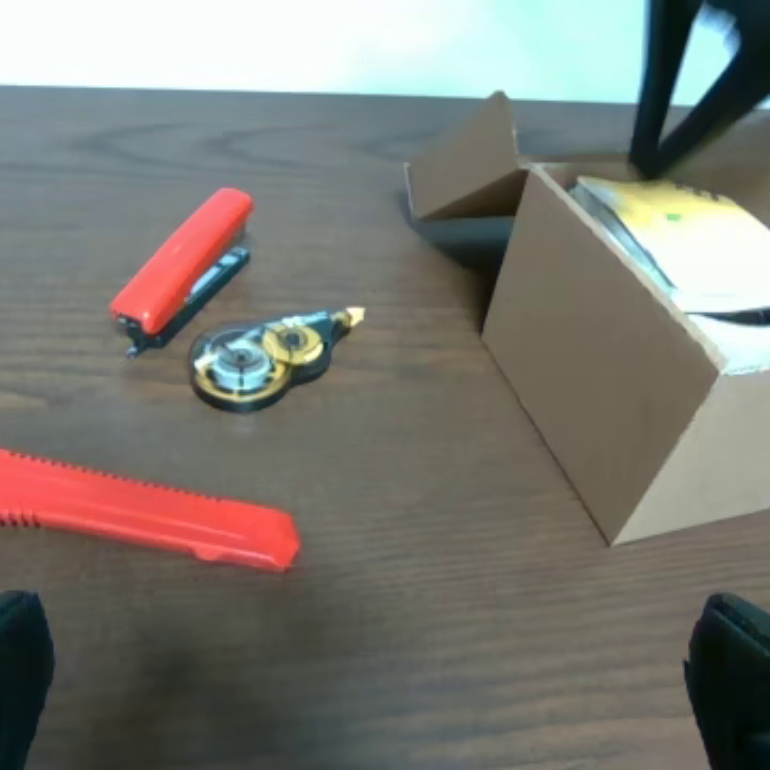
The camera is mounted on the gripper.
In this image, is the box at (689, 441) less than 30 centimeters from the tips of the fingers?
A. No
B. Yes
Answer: B
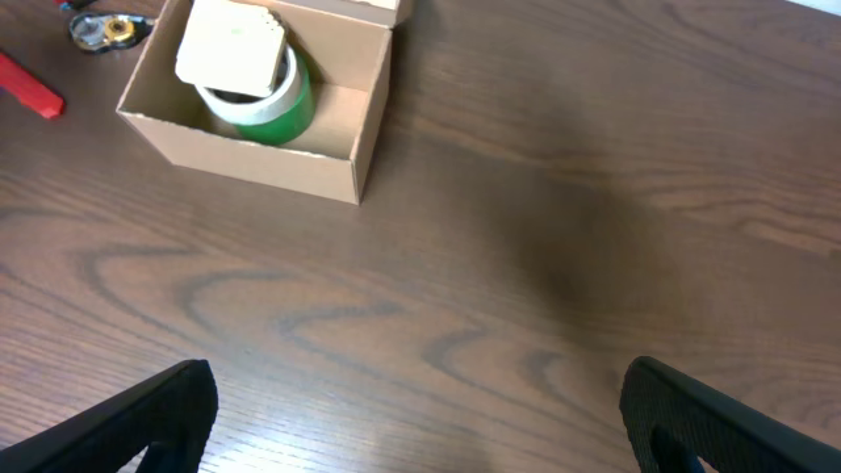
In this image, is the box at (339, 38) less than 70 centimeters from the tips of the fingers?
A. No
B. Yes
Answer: B
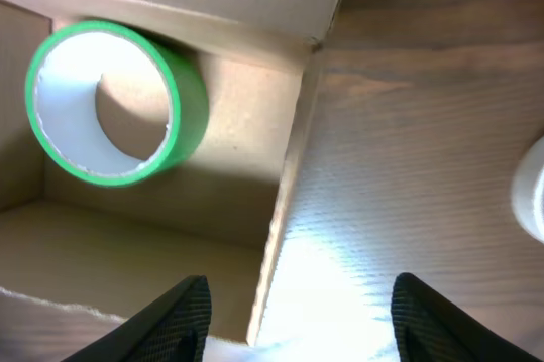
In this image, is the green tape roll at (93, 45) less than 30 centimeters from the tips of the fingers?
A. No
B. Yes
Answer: B
